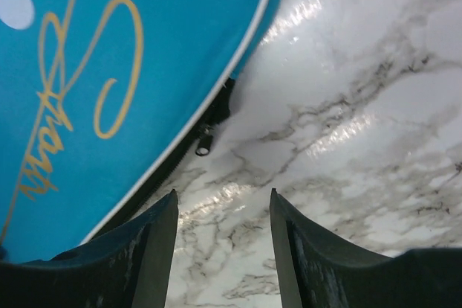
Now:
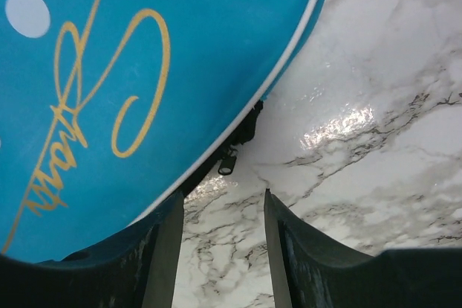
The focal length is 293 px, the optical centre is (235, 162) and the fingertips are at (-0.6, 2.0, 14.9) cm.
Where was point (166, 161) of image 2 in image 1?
[142, 139]
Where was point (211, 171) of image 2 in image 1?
[188, 152]
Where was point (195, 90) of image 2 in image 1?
[166, 69]
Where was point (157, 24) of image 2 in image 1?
[129, 10]
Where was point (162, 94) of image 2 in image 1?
[138, 76]
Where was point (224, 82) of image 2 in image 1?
[193, 59]
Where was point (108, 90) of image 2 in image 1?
[89, 75]
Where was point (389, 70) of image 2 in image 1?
[352, 41]
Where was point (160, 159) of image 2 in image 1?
[138, 138]
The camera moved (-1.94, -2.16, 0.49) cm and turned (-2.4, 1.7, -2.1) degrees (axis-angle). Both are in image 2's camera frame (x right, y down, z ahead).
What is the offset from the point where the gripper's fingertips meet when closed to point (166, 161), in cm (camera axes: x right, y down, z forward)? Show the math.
Match in image 1: (142, 139)
Lens distortion: small
Without the rotation = (142, 139) rotated by (2.4, -1.7, 2.1) degrees = (133, 123)
Parallax in y = 123 − 161 = -38 px
Pixels from centre = 123 − 162 = -39 px
Depth = (focal length × move down − pixels from centre × move ahead) / parallax = (293 × (-2.16) − (-39) × 0.49) / (-38) = (-632.88 − (-19.11)) / (-38) = -613.77 / (-38) = 16.2 cm
Right of the camera = (x − centre x) × depth / focal length = (166 − 235) × 16.2 / 293 = -3.8 cm
Down from the camera = (y − centre y) × depth / focal length = (161 − 162) × 16.2 / 293 = -0.1 cm
Offset = (right, down, depth) − fingertips = (-3.8, -0.1, 16.2) − (-0.6, 2.0, 14.9) = (-3.2, -2.1, 1.3) cm
Between the fingers? no
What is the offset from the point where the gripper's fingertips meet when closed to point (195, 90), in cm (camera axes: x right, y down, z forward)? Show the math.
Match in image 1: (166, 69)
Lens distortion: small
Without the rotation = (166, 69) rotated by (2.4, -1.7, 2.1) degrees = (159, 52)
Parallax in y = 52 − 90 = -38 px
Pixels from centre = 52 − 162 = -110 px
Depth = (focal length × move down − pixels from centre × move ahead) / parallax = (293 × (-2.16) − (-110) × 0.49) / (-38) = (-632.88 − (-53.9)) / (-38) = -578.98 / (-38) = 15.2 cm
Right of the camera = (x − centre x) × depth / focal length = (195 − 235) × 15.2 / 293 = -2.1 cm
Down from the camera = (y − centre y) × depth / focal length = (90 − 162) × 15.2 / 293 = -3.7 cm
Offset = (right, down, depth) − fingertips = (-2.1, -3.7, 15.2) − (-0.6, 2.0, 14.9) = (-1.5, -5.7, 0.3) cm
Between the fingers? no
